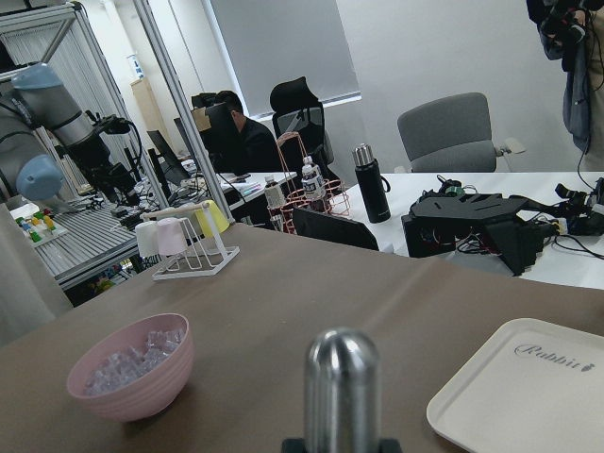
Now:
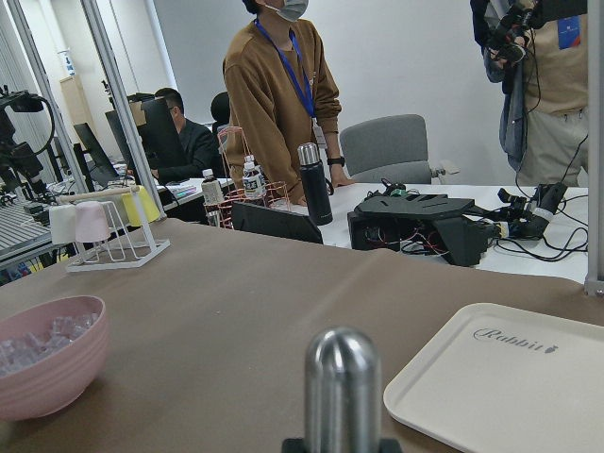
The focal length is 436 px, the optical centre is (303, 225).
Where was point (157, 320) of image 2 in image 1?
[232, 329]
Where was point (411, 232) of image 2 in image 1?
[465, 233]
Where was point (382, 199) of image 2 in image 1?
[436, 201]
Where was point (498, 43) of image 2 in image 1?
[554, 28]
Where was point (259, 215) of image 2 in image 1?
[318, 221]
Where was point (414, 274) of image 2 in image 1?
[463, 284]
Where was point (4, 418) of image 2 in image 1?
[118, 420]
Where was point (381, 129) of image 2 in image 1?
[440, 111]
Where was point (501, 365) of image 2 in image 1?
[538, 382]
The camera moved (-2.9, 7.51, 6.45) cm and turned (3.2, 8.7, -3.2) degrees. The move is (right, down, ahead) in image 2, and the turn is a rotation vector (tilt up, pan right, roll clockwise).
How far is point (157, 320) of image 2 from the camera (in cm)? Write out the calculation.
Match in image 1: (232, 329)
Lens distortion: small
Corrected for the turn = (232, 329) rotated by (-3.2, -8.7, 3.2) degrees = (153, 353)
Shift in y = 353 - 320 = 33 px
Pixels from centre = 353 - 225 = 128 px
Depth = (focal length * move down - pixels from centre * move ahead) / shift = (436 * 7.51 - 128 * 6.45) / 33 = (3274.36 - 825.6) / 33 = 2448.76 / 33 = 74.2 cm
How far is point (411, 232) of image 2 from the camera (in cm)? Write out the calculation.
Match in image 1: (465, 233)
Lens distortion: small
Corrected for the turn = (465, 233) rotated by (-3.2, -8.7, 3.2) degrees = (392, 263)
Shift in y = 263 - 232 = 31 px
Pixels from centre = 263 - 225 = 38 px
Depth = (focal length * move down - pixels from centre * move ahead) / shift = (436 * 7.51 - 38 * 6.45) / 31 = (3274.36 - 245.1) / 31 = 3029.26 / 31 = 97.7 cm
